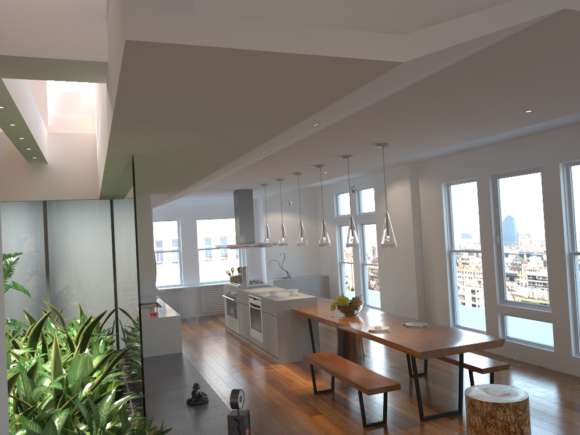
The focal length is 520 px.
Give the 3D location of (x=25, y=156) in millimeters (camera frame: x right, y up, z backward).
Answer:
(-2871, 663, -5609)

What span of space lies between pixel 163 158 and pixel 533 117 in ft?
9.36

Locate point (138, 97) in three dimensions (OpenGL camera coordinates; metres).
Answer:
(-0.57, 0.45, -1.95)

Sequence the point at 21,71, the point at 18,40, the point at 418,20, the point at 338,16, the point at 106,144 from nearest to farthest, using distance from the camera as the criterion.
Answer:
the point at 338,16 < the point at 418,20 < the point at 18,40 < the point at 21,71 < the point at 106,144

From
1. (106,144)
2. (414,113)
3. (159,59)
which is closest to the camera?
(159,59)

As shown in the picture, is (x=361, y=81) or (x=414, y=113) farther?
(x=414, y=113)

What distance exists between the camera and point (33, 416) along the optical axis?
315cm

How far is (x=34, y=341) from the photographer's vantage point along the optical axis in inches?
195

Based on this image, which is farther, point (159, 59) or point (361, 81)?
point (361, 81)

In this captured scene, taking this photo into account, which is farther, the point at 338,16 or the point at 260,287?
the point at 260,287

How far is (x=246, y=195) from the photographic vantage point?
29.7 feet

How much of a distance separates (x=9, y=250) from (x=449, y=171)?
5877 mm

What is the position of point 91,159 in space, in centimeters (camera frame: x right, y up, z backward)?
(-247, 72, -642)

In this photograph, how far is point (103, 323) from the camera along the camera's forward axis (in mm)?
6026

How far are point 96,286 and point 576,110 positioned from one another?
18.1 ft

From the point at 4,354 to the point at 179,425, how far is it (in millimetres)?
1718

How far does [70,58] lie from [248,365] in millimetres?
5222

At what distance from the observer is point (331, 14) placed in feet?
5.78

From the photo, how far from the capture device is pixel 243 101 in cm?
210

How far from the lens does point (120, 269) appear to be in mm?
5063

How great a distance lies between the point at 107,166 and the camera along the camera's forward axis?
3700 mm

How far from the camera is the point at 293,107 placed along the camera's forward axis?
224 centimetres

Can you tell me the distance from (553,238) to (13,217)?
6.29 metres
